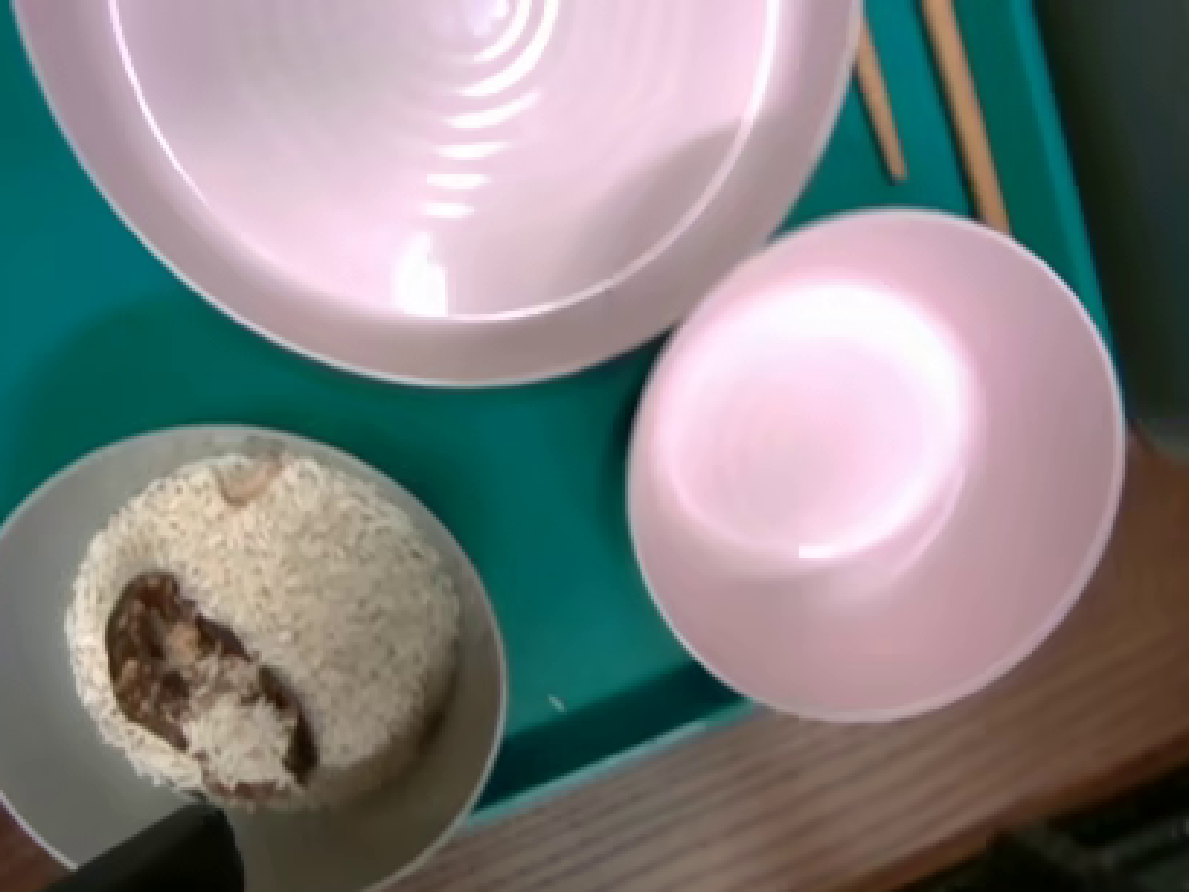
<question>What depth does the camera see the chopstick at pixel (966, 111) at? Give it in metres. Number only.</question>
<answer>0.244</answer>
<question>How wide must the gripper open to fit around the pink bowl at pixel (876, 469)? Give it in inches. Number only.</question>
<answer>4.7</answer>
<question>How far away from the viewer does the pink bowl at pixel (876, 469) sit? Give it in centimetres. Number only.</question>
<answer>26.1</answer>
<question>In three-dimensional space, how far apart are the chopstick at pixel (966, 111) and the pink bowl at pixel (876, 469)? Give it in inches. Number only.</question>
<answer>3.8</answer>
